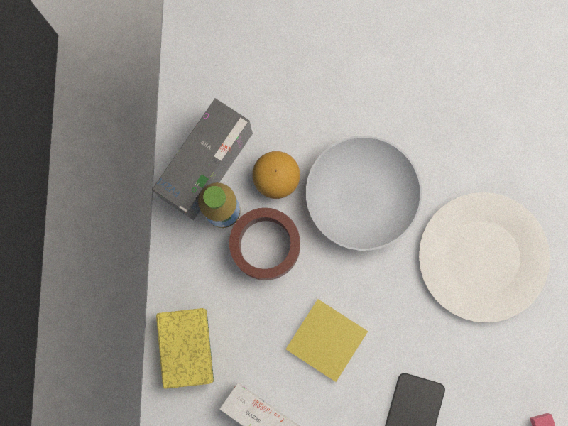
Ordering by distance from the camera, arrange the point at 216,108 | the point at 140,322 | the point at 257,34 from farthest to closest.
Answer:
the point at 140,322, the point at 257,34, the point at 216,108

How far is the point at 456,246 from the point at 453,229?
2.5 centimetres

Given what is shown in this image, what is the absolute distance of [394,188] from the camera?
58.39 inches

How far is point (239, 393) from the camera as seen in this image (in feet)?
4.65

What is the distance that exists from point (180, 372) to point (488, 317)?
0.46 metres

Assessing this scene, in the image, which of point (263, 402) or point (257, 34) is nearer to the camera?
point (263, 402)

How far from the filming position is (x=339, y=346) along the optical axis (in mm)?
1453

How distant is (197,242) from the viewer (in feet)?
4.87

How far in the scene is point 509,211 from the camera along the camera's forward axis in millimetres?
1471

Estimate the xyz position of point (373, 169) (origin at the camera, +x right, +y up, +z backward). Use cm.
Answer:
(13.5, 6.6, -149.0)

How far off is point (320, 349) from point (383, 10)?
0.53m

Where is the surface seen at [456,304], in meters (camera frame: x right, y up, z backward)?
(0.255, -0.136, -1.454)

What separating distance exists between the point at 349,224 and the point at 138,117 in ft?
2.94

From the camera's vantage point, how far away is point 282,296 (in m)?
1.47

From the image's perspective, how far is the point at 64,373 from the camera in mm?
2160

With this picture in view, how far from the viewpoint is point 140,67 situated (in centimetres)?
224.6
